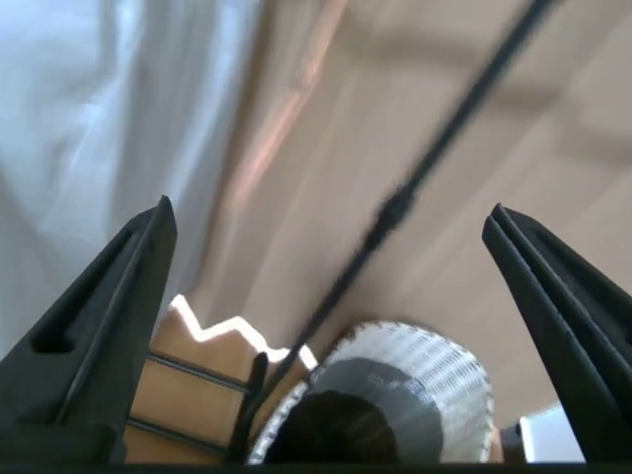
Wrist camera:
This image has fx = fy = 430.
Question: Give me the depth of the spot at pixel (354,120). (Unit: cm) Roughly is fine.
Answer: 74 cm

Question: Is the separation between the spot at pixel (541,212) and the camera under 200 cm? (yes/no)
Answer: Yes

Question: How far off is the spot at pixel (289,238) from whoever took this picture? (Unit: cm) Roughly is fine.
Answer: 98 cm

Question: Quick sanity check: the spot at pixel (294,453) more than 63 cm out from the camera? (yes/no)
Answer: Yes

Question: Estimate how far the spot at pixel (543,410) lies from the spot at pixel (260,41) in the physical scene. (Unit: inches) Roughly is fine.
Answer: 46 in

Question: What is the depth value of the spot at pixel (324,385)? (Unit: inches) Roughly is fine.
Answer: 39 in

